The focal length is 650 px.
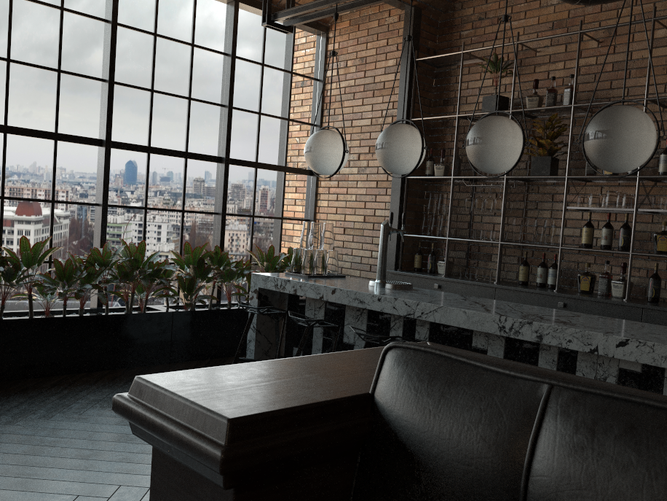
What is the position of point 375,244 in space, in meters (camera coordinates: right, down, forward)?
(0.43, -0.06, 6.66)

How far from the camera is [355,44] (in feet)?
22.7

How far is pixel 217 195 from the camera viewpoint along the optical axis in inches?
256

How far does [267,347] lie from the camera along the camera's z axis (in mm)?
4970

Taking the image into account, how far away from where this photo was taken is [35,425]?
383cm

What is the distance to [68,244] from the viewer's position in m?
5.53

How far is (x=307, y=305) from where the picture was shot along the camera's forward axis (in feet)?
15.6

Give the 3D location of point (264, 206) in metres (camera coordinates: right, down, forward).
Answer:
(-0.74, -0.47, 6.92)

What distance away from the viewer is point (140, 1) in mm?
5806

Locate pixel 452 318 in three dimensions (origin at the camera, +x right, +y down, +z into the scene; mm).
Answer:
(661, 376, 3572)

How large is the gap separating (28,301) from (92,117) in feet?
5.52

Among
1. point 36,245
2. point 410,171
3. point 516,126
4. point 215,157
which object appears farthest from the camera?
point 215,157

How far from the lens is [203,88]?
6307 mm

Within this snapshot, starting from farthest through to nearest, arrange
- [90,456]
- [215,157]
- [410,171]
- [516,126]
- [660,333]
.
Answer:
[215,157] > [410,171] > [516,126] > [90,456] > [660,333]

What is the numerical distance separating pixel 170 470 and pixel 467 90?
6.18 m

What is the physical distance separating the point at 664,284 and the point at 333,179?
3515 millimetres

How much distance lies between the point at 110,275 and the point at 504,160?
3341 mm

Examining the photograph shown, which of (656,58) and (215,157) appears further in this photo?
(215,157)

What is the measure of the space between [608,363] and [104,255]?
3829mm

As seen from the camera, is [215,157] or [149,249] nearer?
[149,249]

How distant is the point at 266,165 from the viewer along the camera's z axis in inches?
271

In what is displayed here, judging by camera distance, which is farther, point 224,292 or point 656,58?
point 224,292

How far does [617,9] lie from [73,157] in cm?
469
